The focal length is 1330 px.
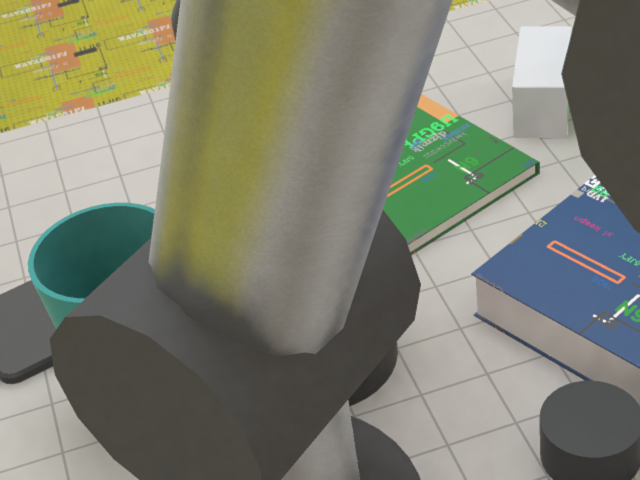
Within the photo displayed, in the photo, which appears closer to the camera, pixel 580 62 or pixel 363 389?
pixel 580 62

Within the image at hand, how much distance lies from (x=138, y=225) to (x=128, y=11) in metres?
2.313

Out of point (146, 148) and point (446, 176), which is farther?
point (146, 148)

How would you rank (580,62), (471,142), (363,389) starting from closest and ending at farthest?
(580,62) < (363,389) < (471,142)

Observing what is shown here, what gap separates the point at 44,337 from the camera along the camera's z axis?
797 mm

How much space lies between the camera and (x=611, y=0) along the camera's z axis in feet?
0.999

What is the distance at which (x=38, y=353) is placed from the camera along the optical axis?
0.787m

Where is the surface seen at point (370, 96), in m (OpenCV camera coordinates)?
(0.015, -0.043, 0.403)

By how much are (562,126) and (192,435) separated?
455 millimetres

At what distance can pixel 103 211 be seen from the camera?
717mm

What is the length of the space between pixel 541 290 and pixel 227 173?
349mm

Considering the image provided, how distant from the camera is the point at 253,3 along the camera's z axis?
376 millimetres

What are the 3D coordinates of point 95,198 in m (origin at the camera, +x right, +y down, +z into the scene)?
(-0.153, -0.028, 0.909)

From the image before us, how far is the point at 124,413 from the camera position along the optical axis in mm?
542

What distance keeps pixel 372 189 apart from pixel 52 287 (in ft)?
1.012

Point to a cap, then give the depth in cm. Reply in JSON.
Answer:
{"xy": [590, 432], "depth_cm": 66.7}

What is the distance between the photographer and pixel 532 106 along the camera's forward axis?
88.6 centimetres

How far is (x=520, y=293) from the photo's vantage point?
74.2 cm
